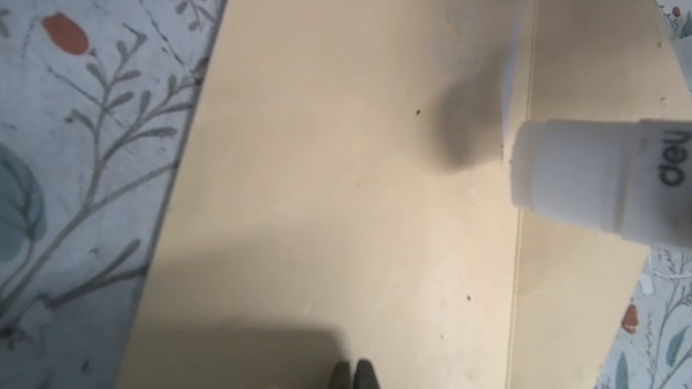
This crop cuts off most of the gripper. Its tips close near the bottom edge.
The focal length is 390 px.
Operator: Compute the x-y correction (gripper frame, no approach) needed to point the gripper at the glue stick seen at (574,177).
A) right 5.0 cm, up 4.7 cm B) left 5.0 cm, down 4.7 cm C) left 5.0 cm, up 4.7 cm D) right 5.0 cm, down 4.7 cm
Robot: A) right 5.0 cm, up 4.7 cm
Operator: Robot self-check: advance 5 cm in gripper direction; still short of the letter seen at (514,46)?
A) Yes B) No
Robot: A) Yes
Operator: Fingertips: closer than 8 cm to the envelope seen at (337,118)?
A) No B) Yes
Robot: B) Yes
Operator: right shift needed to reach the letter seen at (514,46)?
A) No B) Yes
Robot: B) Yes
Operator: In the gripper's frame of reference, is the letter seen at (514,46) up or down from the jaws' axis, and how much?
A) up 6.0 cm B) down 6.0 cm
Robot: A) up 6.0 cm
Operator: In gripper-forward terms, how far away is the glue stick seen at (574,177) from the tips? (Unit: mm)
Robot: 13 mm.
